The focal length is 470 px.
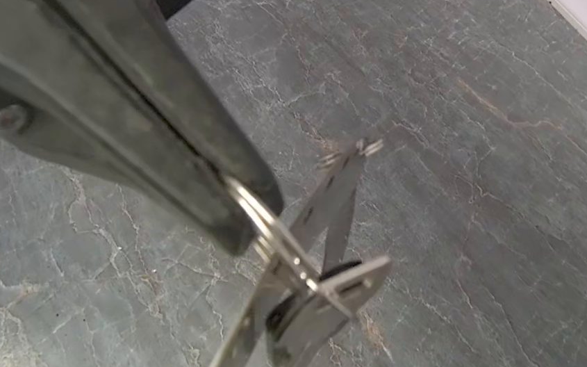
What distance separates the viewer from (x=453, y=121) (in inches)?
18.17

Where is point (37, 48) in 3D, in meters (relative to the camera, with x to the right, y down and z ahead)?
(-0.036, -0.019, 0.073)

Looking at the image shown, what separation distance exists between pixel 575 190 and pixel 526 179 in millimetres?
50

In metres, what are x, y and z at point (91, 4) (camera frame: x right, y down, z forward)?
(-0.029, -0.025, 0.074)

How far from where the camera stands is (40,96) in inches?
2.95

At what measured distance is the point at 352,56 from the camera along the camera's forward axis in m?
0.503

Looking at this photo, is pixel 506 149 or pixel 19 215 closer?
pixel 19 215

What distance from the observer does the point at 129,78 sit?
75mm

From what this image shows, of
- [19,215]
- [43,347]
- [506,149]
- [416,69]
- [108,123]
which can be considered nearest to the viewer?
[108,123]

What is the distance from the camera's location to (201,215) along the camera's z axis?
73 millimetres

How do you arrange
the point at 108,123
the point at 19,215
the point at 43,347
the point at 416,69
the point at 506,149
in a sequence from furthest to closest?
the point at 416,69, the point at 506,149, the point at 19,215, the point at 43,347, the point at 108,123

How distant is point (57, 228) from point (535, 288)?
0.396 m

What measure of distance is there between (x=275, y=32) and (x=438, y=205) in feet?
0.830

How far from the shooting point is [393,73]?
19.36 inches

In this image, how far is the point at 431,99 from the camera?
1.556ft

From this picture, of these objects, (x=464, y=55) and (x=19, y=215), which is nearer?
(x=19, y=215)

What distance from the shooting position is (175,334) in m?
0.370

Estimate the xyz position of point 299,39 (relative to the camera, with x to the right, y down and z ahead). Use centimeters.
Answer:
(1.0, -15.0, 51.4)

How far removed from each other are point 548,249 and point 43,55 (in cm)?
42.5

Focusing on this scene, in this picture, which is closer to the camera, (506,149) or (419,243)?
(419,243)

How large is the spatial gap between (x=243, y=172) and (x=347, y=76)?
0.434m

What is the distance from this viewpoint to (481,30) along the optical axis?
52.6 centimetres

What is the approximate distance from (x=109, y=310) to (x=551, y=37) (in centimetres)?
53.4
